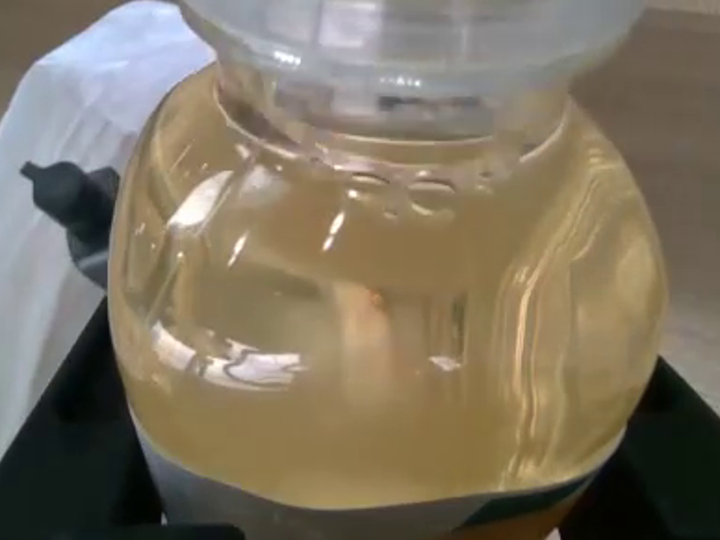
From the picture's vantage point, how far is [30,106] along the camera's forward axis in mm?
373

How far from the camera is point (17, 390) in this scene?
37.9 centimetres

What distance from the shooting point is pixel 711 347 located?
0.348 m

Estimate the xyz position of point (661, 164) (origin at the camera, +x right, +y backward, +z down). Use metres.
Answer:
(0.183, -0.399, -0.065)

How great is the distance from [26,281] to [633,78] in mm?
426

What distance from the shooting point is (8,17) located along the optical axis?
25.11 inches

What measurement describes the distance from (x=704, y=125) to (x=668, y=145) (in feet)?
0.082

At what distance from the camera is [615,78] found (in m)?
0.433

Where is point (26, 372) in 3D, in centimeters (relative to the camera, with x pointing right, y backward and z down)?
(-22.6, -38.7, 7.0)

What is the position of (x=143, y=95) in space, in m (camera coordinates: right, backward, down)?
(-0.143, -0.384, -0.115)

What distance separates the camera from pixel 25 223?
0.366 meters

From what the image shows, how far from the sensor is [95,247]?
0.322m

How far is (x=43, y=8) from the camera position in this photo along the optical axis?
63.4cm

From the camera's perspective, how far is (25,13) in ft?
2.083

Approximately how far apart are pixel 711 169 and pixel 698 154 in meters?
0.012
